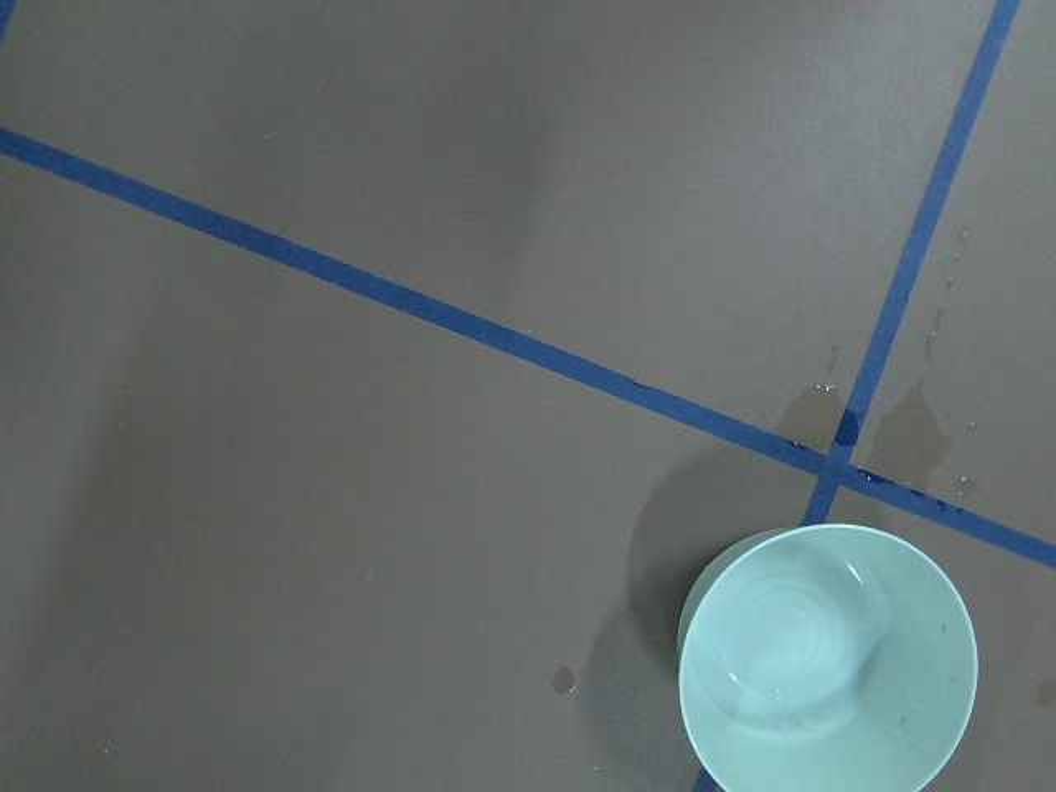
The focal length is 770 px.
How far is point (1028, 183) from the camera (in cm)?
33.8
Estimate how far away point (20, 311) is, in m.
0.318
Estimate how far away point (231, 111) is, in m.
0.319
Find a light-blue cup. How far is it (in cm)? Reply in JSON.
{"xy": [830, 659], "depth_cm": 33.5}
